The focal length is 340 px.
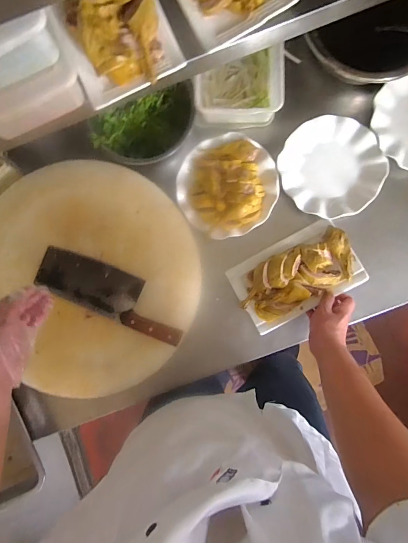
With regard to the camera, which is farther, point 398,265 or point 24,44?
point 398,265

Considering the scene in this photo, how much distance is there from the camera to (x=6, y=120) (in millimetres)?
475

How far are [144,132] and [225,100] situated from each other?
183mm

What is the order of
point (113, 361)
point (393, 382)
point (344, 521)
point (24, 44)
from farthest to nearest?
point (393, 382)
point (113, 361)
point (24, 44)
point (344, 521)

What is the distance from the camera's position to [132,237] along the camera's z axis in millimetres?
671

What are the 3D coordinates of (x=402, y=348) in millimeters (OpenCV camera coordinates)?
(897, 346, 1535)

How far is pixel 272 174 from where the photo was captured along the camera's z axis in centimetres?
69.7

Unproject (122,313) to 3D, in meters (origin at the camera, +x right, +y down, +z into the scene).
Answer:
(-0.159, 0.081, 0.662)

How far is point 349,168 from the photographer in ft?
2.337

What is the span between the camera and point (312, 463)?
19.86 inches

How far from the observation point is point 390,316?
4.909ft

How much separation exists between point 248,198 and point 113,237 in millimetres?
278

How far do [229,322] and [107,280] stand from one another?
29.6 centimetres

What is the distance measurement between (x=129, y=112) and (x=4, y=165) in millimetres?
273

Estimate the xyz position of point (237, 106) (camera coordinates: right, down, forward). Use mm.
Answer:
(71, -348, 716)

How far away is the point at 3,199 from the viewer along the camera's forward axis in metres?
0.682

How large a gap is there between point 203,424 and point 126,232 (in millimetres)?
380

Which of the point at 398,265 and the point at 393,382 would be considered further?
the point at 393,382

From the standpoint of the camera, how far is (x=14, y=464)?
735 millimetres

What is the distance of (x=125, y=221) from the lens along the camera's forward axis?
672 millimetres

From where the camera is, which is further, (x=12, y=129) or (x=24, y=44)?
(x=12, y=129)

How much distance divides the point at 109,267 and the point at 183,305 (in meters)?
0.163

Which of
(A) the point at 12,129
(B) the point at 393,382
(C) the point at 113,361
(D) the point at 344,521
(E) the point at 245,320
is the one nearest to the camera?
(D) the point at 344,521
